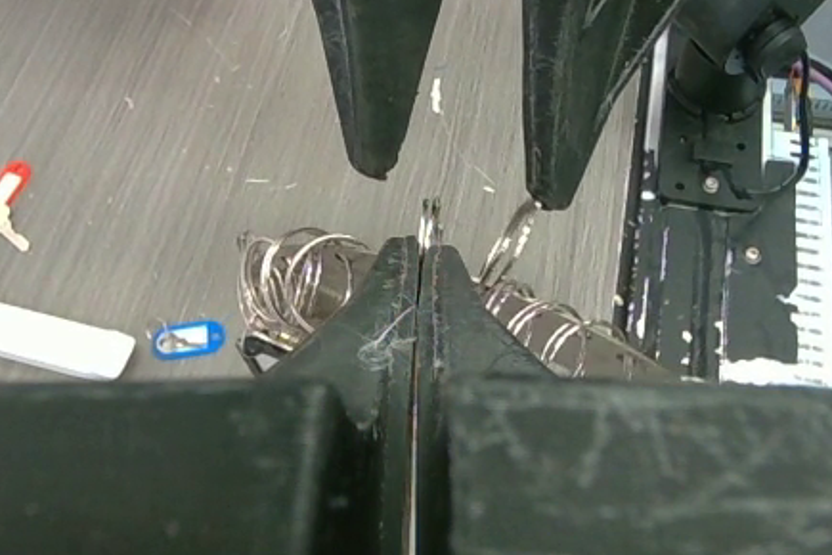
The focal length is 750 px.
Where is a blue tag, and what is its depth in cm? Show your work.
Pixel: (188, 339)
Edge pixels: (152, 347), (225, 332)
Apparent size = √((225 − 152)² + (347 − 332)²) = 75 px
True size ≈ 4.9 cm
Depth = focal length × true size / apparent size = 750 × 4.9 / 75 = 49.0 cm
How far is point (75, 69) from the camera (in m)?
0.620
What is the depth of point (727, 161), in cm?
52.2
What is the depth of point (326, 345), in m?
0.092
